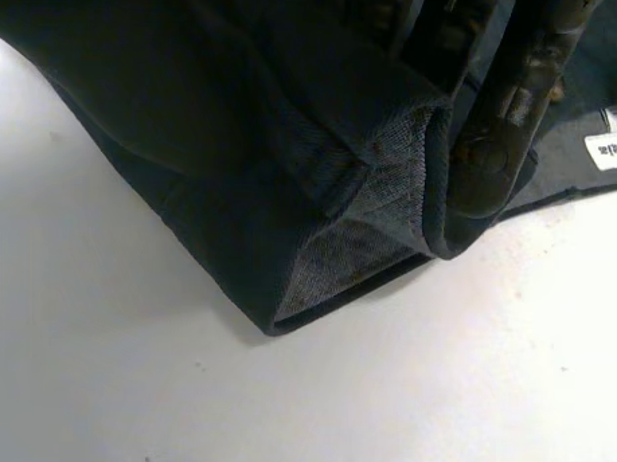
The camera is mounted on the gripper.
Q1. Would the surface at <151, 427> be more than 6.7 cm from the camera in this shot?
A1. yes

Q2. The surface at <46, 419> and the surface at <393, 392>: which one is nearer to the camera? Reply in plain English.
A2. That's the surface at <46, 419>.

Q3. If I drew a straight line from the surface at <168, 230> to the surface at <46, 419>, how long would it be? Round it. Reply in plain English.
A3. Estimated: 5 cm.

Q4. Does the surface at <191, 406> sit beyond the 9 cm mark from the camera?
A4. yes

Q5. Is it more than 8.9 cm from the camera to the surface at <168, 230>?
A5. yes

